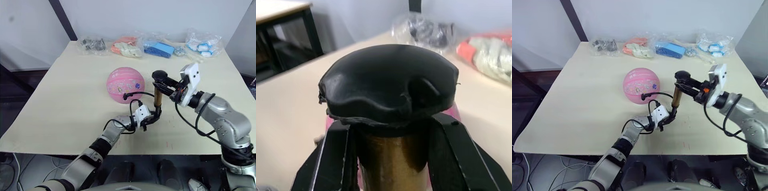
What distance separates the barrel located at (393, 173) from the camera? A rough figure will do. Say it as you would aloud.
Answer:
eight centimetres
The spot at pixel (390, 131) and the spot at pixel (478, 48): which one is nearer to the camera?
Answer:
the spot at pixel (390, 131)
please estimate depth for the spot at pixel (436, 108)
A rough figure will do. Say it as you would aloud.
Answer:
seven centimetres
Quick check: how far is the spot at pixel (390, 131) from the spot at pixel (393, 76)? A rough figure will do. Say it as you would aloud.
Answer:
two centimetres
